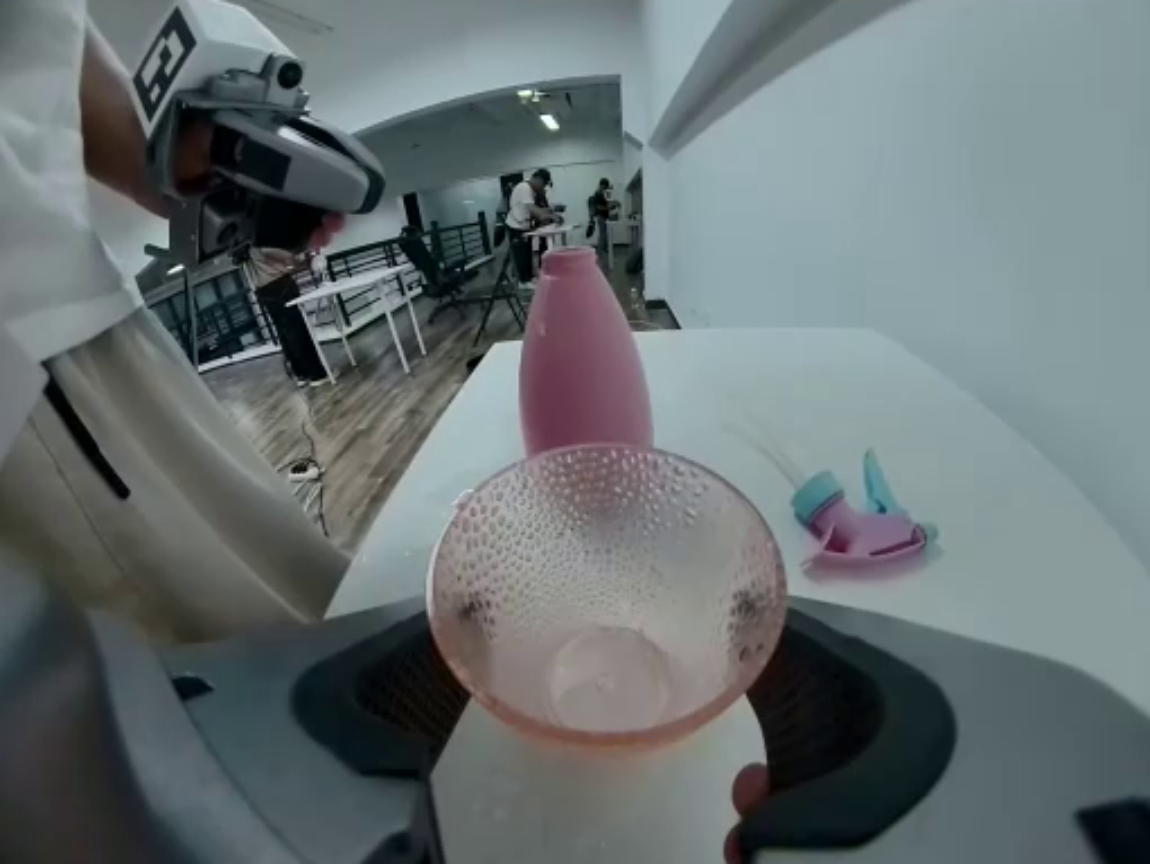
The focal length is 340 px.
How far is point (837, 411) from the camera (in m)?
0.285
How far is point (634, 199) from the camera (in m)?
4.520
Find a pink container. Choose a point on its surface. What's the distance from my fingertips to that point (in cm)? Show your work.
Where the fingertips would meet: pixel (584, 592), depth ~ 10.7 cm
Pink container: pixel (580, 373), depth ~ 16.7 cm
Ahead = object depth - fingertip depth = 16.7 - 10.7 = 6.0 cm
Right of the fingertips ~ -0.5 cm
Down from the fingertips ~ -8.2 cm
Straight-line distance = sqrt(ahead**2 + right**2 + down**2) = sqrt(6.0**2 + (-0.5)**2 + (-8.2)**2) = 10.2 cm
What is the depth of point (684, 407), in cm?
31.1
